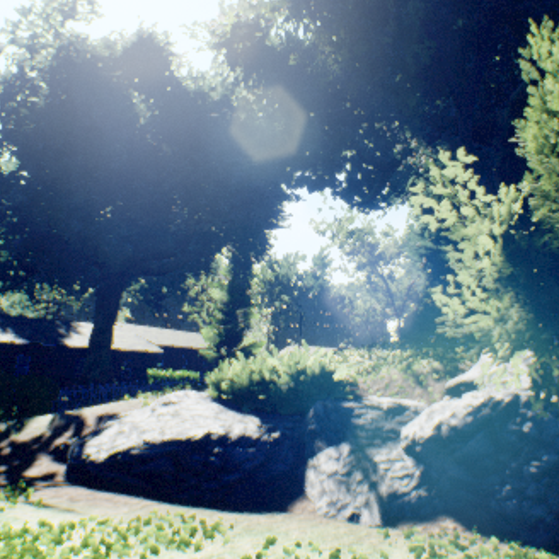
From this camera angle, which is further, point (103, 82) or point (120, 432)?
point (103, 82)

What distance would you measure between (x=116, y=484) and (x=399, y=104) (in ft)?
61.5

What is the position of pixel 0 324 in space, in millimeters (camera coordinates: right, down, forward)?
(-21228, 3008, 44474)

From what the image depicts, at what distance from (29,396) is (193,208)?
19120 mm

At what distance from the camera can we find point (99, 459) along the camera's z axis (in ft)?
31.2

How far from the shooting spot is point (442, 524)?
24.8 feet

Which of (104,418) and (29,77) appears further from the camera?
(29,77)

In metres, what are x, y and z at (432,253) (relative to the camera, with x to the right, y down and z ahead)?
(11.42, -2.17, 39.99)

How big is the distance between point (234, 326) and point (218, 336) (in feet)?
9.06

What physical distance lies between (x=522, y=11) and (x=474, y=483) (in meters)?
20.1

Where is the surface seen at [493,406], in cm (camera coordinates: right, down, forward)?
(303, 172, 786)

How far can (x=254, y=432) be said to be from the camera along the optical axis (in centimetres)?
910

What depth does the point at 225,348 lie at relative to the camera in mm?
73637

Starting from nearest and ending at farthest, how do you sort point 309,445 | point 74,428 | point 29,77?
point 309,445
point 74,428
point 29,77

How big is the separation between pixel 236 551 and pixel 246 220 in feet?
121

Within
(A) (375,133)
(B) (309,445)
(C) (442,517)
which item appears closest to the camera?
(C) (442,517)

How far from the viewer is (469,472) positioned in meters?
7.80

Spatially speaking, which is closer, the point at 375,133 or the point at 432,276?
the point at 375,133

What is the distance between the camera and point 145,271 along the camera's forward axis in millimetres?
44061

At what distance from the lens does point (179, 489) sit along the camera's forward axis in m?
8.79

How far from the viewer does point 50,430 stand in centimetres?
1211

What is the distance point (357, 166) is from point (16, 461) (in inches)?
917

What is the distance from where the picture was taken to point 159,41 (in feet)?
115
